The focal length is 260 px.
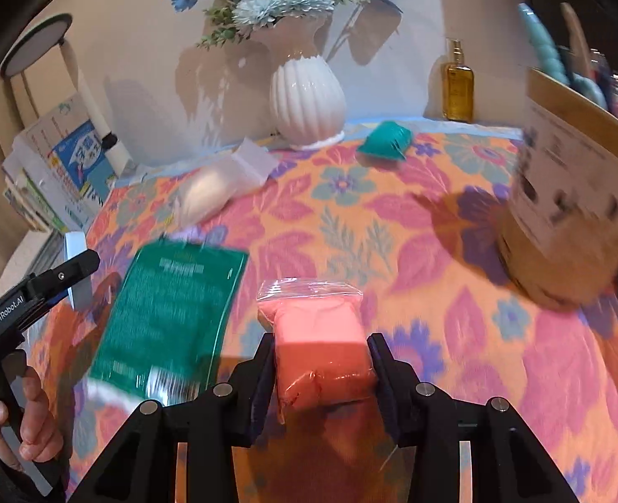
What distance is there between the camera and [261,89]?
0.354 m

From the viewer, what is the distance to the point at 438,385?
0.100m

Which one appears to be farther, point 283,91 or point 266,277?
point 283,91

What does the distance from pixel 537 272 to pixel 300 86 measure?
10.76 inches

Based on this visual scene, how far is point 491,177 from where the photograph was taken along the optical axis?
0.627 ft

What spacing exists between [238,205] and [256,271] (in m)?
0.097

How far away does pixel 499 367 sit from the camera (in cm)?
9.4

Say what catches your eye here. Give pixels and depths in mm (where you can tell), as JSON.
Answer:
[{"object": "brown cardboard box", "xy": [576, 212]}, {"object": "flat dark green packet", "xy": [170, 317], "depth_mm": 145}, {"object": "clear plastic bag", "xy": [319, 345]}, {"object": "amber glass bottle", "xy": [458, 85]}, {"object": "orange floral cloth", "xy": [464, 313], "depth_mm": 121}, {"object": "small teal pouch", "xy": [386, 139], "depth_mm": 219}]

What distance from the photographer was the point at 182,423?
0.060m

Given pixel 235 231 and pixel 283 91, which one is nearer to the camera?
pixel 235 231

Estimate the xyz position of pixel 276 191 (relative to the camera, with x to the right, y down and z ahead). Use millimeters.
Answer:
(-32, -59, 248)

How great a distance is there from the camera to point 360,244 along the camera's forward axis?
0.174m

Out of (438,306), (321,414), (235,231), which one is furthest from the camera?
(235,231)

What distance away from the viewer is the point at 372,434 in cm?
9.3

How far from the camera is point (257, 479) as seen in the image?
0.283 ft

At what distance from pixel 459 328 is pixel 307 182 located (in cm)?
18.7

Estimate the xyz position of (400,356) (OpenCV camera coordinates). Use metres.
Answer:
(0.046, 0.052, 0.116)

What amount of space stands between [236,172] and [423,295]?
20.5 cm
